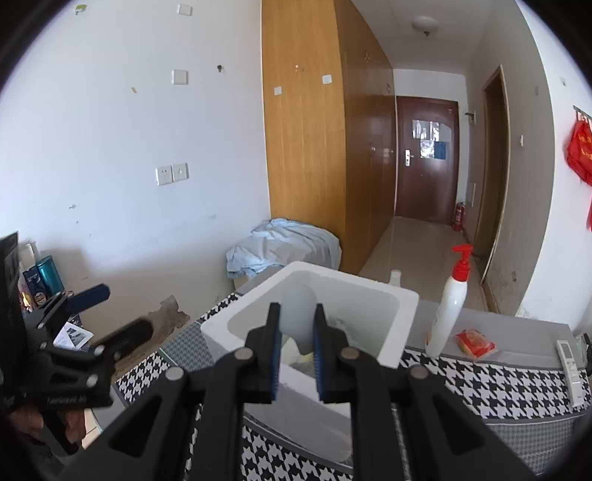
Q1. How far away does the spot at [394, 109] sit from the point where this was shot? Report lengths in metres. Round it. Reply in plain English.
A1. It's roughly 2.8 m from the lens.

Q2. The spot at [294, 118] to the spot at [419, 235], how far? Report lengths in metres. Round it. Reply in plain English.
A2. Just about 2.4 m.

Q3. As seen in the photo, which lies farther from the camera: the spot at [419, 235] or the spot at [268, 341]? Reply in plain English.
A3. My answer is the spot at [419, 235].

